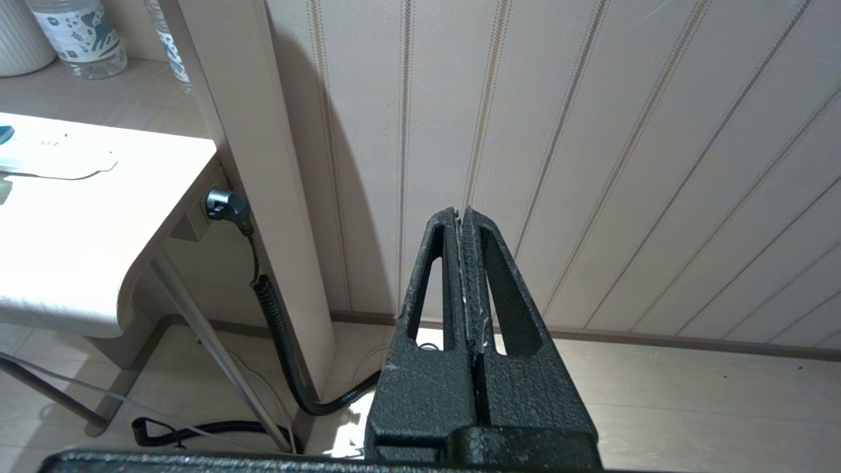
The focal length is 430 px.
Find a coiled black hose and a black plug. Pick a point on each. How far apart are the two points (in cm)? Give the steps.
Coiled black hose: pixel (313, 408), depth ≈ 87.1 cm
Black plug: pixel (228, 209), depth ≈ 42.2 cm
Gap across the image ≈ 38.2 cm
Depth gap = 87.1 − 42.2 = 44.9 cm
Straight-line distance = √(gap across the image² + depth gap²) = √(38.2² + 44.9²) = 59.0 cm
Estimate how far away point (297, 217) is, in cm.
67.5
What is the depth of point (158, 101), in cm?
48.6
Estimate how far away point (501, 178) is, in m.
0.671
